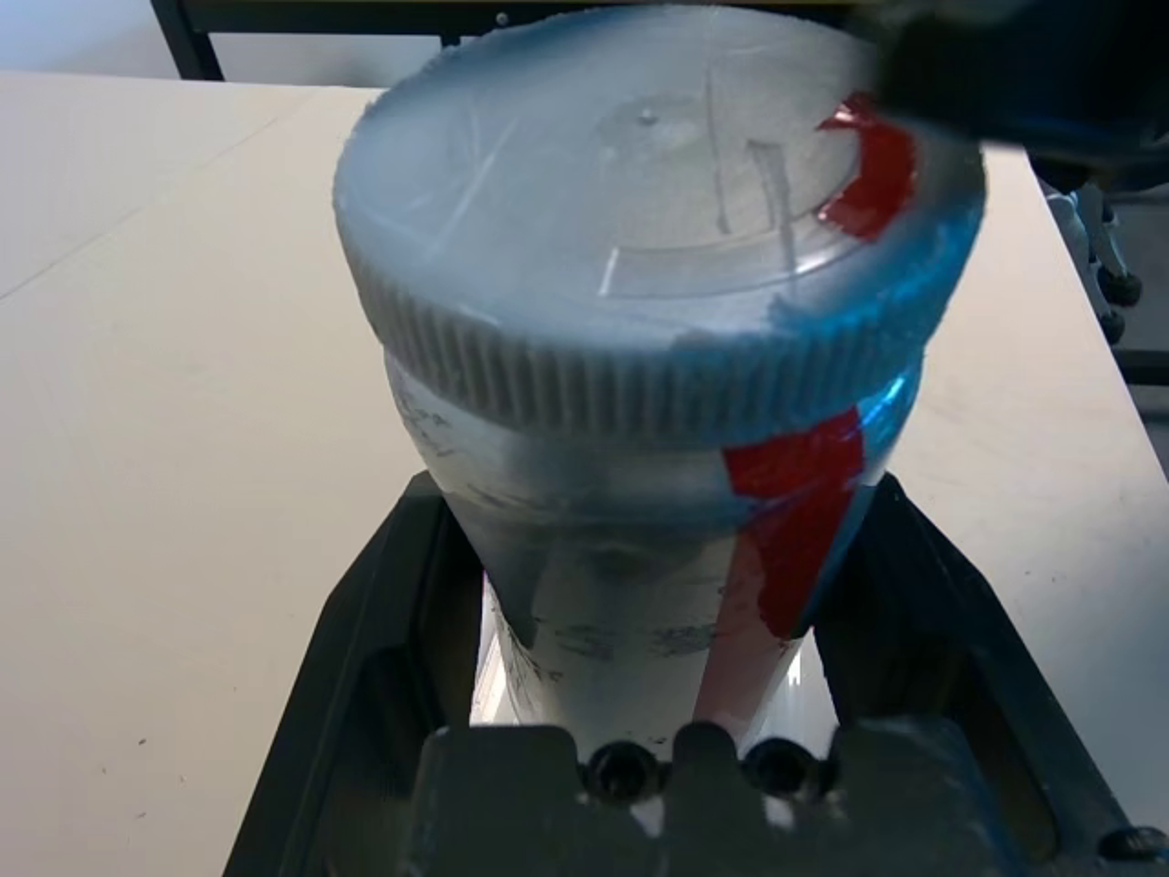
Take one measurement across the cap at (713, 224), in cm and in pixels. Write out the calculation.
True span ≈ 5.3 cm
Opposite edges: (338, 224), (978, 224)
Apparent span = 978 - 338 = 640 px
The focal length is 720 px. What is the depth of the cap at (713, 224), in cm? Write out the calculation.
Depth = focal length · true span / apparent span = 720 · 5.3 / 640 = 6.0 cm
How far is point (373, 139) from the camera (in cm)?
6.7
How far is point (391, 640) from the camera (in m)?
0.079
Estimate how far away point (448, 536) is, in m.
0.096
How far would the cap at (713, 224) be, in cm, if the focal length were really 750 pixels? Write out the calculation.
Depth = focal length · true span / apparent span = 750 · 5.3 / 640 = 6.2 cm
